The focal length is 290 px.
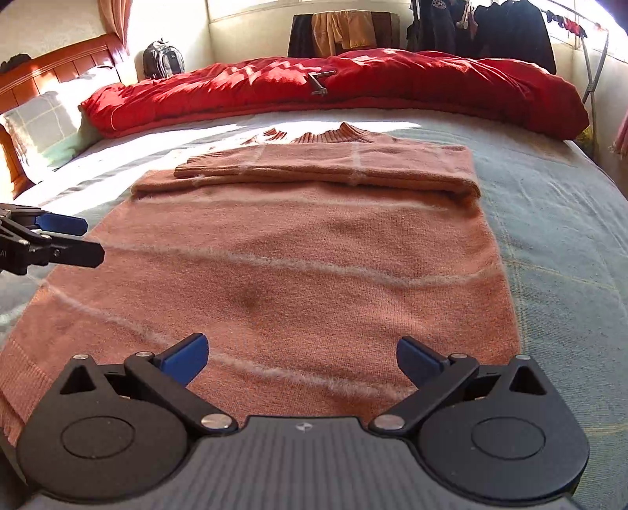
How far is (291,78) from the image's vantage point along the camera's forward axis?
661mm

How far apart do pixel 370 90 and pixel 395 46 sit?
1252 mm

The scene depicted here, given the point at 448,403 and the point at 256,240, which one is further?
the point at 256,240

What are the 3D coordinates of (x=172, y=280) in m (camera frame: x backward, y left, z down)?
(-0.239, 0.115, 0.009)

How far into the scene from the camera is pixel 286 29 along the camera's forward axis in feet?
5.771

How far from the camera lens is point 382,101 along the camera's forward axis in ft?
1.998

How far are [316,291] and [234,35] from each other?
8.811ft

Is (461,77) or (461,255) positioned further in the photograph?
(461,77)

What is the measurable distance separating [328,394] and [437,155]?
12.98 inches

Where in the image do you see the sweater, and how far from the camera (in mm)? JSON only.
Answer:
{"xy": [305, 243], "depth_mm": 246}

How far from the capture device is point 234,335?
195 mm

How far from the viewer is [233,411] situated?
15.3 cm

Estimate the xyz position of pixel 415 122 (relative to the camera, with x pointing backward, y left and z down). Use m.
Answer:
(-0.512, -0.228, -0.301)

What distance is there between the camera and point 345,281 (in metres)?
0.214

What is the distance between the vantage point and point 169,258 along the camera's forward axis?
0.259 m

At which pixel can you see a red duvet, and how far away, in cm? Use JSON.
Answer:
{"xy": [353, 86], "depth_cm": 61.2}

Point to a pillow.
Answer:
(42,122)

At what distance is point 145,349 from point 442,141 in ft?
1.670

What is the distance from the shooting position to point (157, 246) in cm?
27.5

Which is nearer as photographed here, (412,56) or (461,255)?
(461,255)
